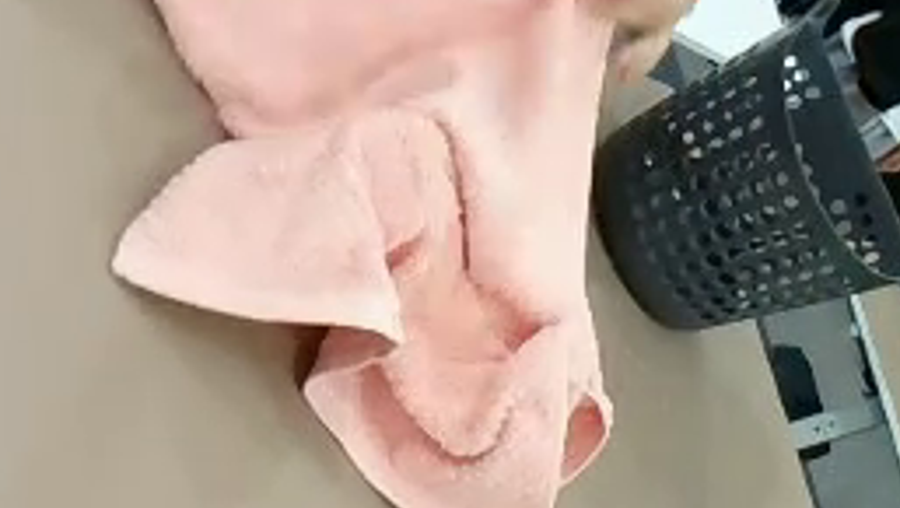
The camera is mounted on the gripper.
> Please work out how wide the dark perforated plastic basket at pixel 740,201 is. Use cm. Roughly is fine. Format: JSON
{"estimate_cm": 23}
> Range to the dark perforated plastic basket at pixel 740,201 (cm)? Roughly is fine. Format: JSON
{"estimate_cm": 99}
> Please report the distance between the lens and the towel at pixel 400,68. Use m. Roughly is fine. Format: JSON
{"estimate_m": 0.72}
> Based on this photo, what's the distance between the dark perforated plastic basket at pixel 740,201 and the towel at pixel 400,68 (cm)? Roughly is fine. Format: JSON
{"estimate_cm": 35}
